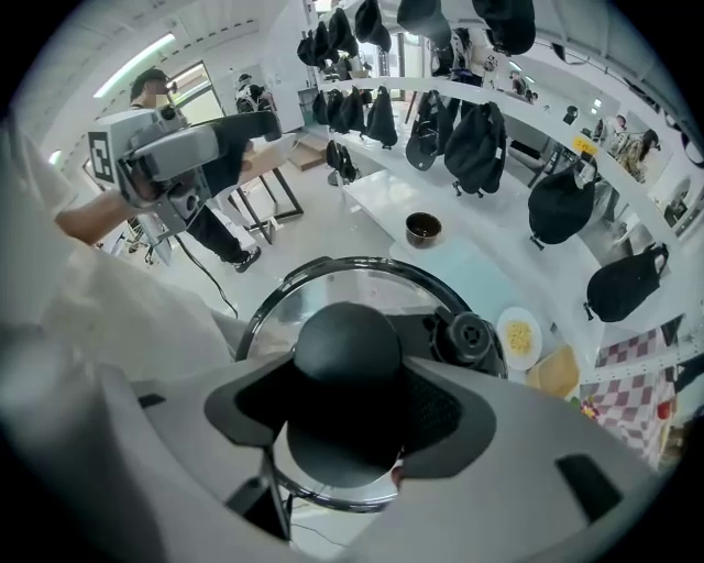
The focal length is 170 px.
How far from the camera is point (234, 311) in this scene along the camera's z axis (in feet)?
3.808

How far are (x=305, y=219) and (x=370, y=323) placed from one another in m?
1.660

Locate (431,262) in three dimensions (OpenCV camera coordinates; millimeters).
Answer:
(217, -41, 417)

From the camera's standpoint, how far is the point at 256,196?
1887mm

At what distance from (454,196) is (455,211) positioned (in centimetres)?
9.2

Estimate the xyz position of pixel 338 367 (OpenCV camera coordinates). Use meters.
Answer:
(-0.007, 0.054, 0.092)

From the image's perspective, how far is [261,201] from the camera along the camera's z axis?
1802mm

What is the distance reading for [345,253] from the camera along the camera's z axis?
130.7 cm

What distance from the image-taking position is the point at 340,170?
1153 mm

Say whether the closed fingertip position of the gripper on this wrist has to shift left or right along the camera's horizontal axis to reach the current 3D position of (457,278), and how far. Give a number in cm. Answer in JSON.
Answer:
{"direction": "right", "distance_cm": 28.0}

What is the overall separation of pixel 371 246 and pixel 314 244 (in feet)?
1.596

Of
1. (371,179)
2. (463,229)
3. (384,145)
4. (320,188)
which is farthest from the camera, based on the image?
(320,188)

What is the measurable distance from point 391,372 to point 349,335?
0.034 meters

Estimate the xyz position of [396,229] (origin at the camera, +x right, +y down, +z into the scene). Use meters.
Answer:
(0.314, -0.329, 1.086)

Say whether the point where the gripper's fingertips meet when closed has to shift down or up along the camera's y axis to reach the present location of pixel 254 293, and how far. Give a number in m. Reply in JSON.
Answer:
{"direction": "down", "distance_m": 0.073}

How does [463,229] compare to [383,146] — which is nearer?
[463,229]

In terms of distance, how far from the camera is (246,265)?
135.7 cm

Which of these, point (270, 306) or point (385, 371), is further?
point (270, 306)

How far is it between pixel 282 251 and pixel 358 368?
57.88 inches

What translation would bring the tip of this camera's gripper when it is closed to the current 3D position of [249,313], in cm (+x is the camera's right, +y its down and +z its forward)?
(-76.8, 22.7, 103.5)

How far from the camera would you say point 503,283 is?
0.356 meters

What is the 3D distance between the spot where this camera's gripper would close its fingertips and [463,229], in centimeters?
57.4

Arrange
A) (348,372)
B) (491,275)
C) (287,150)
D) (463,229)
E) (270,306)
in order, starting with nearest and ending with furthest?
(348,372), (270,306), (491,275), (463,229), (287,150)

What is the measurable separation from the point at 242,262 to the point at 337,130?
1.289 m

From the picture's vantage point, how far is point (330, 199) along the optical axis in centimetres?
169.3

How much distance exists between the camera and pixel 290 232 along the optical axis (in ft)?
4.930
